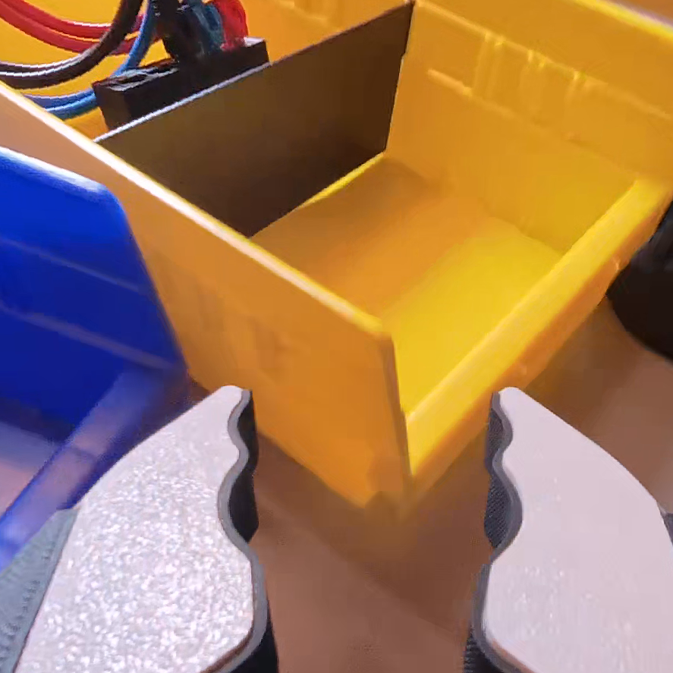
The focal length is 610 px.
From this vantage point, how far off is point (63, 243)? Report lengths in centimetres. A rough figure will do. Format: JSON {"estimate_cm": 17}
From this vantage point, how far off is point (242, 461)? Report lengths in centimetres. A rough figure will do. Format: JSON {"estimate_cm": 10}
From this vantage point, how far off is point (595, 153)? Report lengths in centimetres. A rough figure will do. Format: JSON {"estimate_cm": 29}
